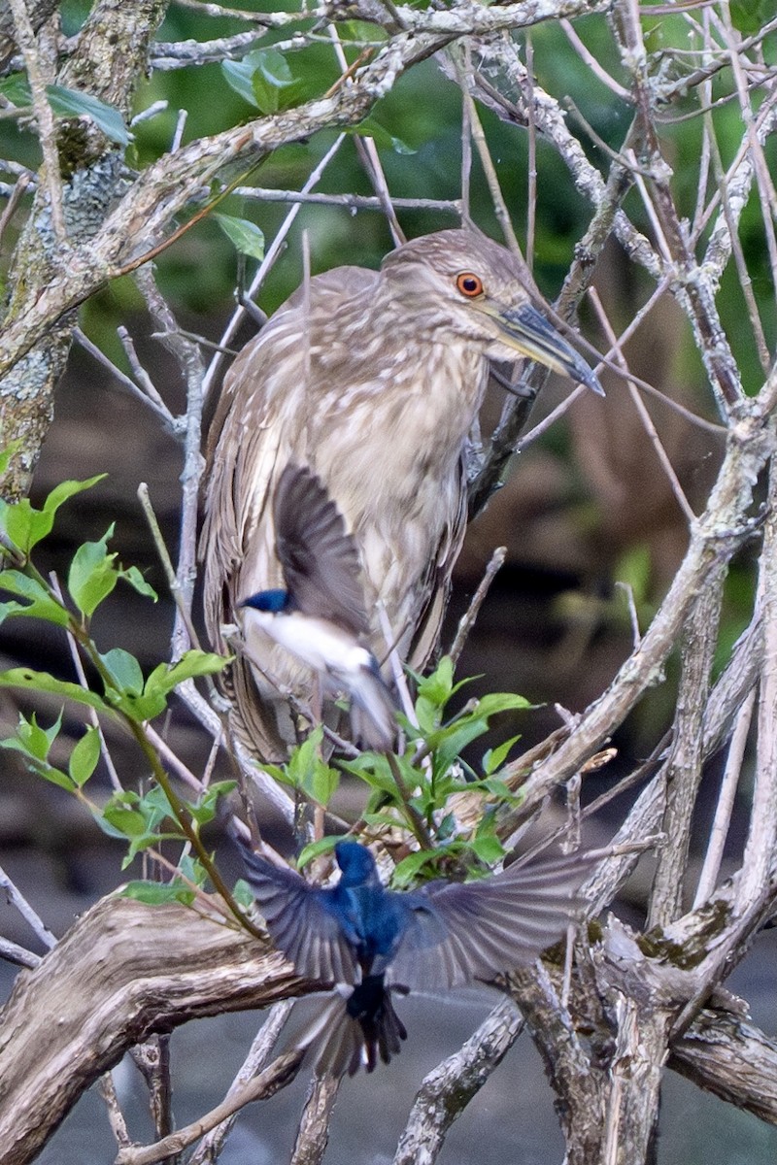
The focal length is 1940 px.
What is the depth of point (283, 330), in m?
1.755
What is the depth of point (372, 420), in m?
1.674
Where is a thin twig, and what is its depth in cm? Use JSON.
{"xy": [724, 803], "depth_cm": 129.5}
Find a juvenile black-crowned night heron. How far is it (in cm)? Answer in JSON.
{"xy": [363, 444], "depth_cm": 168.3}
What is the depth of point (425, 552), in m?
1.787
